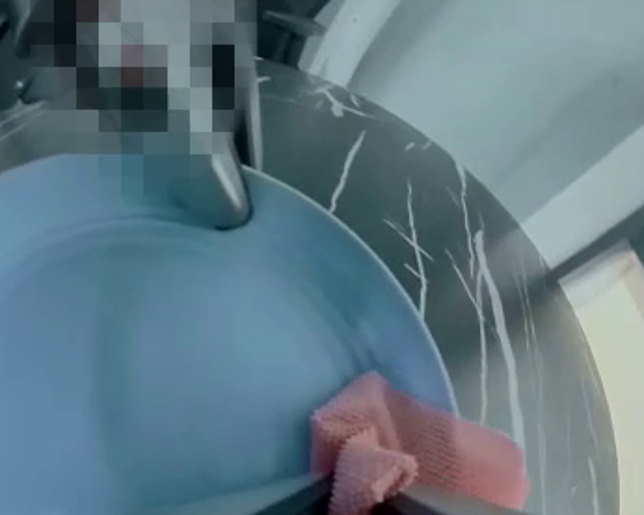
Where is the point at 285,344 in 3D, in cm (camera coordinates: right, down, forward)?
(-1.7, 3.8, 12.0)

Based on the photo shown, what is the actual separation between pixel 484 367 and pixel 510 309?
97 millimetres

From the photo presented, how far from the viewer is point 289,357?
0.383 ft

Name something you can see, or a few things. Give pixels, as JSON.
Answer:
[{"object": "cloth", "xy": [397, 452]}]

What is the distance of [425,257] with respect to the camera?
0.22m

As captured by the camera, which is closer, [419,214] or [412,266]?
[412,266]

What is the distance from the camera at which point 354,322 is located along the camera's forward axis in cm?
13.4

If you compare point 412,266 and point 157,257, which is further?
point 412,266

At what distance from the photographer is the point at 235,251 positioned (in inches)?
5.32

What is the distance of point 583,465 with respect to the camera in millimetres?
145

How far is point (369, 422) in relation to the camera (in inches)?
4.07

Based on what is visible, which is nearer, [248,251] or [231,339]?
[231,339]

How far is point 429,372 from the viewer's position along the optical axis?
12.2 cm

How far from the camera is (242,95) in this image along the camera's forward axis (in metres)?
0.14

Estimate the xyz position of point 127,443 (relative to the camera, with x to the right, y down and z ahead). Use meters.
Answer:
(-0.071, 0.060, 0.075)

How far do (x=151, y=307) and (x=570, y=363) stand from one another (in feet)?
1.27

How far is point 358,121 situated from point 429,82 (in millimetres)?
516

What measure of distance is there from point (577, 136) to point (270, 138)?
0.45 metres
